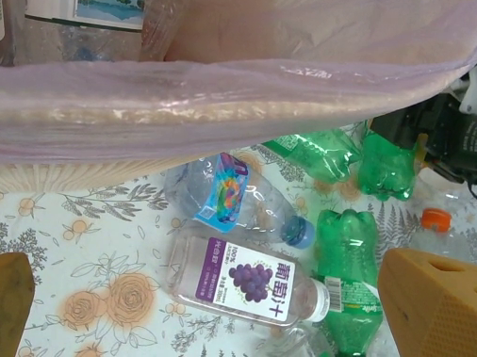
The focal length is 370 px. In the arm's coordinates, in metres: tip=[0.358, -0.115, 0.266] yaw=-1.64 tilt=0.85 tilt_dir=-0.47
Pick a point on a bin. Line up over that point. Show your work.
Bin: at (335, 15)
Going straight down, the gripper lands at: (87, 259)
Gap right in the picture: about 0.066 m
Gap up in the picture: about 0.099 m
Picture right, in the arm's axes = (cos(yaw), sin(yaw)) = (cos(-1.64), sin(-1.64)) = (-0.069, -0.998)
Picture up, in the arm's axes = (-sin(yaw), cos(yaw)) = (0.998, -0.069)
Move = gap right * picture right + gap up * picture up = 0.066 * (-0.069, -0.998) + 0.099 * (0.998, -0.069) = (0.094, -0.073) m
Target = tip + move = (0.358, -0.115) + (0.094, -0.073) = (0.452, -0.188) m
Length of the move = sqrt(0.094^2 + (-0.073)^2) = 0.119 m
Lined up before the move (within 0.02 m)? 0.119 >= 0.02, so no
